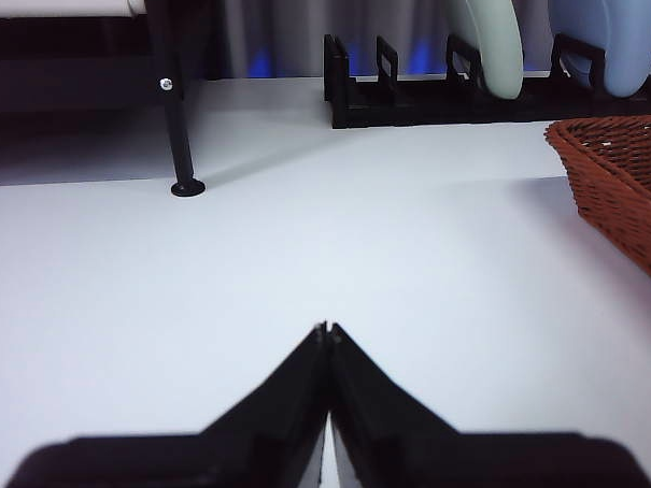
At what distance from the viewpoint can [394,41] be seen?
738mm

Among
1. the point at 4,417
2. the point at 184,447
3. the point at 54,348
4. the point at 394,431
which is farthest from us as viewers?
the point at 54,348

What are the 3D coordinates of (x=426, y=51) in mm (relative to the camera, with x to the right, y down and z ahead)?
(155, -296, 747)

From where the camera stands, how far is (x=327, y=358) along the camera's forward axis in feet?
0.357

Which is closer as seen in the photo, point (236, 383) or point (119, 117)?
point (236, 383)

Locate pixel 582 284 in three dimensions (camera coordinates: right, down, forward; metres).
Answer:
(0.169, 0.027, 0.322)

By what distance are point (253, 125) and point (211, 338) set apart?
34.3cm

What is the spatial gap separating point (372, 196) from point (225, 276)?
0.159m

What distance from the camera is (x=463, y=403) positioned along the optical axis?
246 mm

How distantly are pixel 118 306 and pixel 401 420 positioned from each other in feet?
0.872

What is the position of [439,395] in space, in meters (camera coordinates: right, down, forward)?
(0.058, 0.077, 0.250)

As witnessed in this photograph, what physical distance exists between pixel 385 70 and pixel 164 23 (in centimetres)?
35.0

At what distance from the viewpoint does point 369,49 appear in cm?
75.7

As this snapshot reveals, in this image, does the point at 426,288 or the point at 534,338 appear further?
the point at 426,288

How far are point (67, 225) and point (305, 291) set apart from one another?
20.6 centimetres

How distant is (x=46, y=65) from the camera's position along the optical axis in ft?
1.145

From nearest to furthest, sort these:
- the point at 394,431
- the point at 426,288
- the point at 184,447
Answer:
the point at 184,447
the point at 394,431
the point at 426,288

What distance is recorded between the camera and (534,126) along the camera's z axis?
0.564m

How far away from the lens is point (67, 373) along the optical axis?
10.33 inches

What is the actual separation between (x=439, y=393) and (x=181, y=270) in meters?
0.189

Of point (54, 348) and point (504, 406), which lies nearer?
point (504, 406)

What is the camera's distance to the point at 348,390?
0.302ft

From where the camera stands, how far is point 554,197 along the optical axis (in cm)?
42.4
